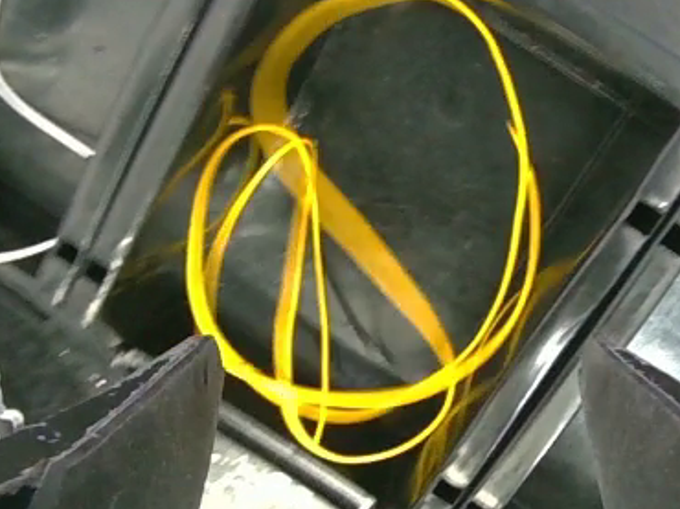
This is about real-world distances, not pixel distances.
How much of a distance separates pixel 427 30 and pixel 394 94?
0.024 m

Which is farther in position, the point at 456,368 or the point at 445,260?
the point at 445,260

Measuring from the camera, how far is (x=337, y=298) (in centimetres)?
27.0

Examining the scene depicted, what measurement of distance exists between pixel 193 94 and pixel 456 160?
3.97 inches

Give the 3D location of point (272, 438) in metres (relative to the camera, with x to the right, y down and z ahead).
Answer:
(-0.022, 0.060, 0.238)

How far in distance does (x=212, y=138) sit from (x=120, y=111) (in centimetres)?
2.7

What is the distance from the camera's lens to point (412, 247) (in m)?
0.259

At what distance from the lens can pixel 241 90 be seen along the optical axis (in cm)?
20.7

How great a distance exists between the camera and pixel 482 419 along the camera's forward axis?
0.185 meters

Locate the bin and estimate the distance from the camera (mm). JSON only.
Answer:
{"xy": [631, 243], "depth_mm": 167}

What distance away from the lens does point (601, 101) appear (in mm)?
233

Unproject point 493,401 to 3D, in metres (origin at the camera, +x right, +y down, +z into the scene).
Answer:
(0.040, 0.038, 0.184)

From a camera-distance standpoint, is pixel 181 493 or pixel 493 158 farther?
pixel 493 158

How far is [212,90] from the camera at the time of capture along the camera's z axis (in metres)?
0.186

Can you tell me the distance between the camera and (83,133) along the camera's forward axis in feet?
0.913

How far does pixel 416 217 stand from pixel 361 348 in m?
0.054

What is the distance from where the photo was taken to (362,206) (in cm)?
26.0

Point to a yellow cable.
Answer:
(385, 272)

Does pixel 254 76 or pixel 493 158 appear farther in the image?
pixel 493 158
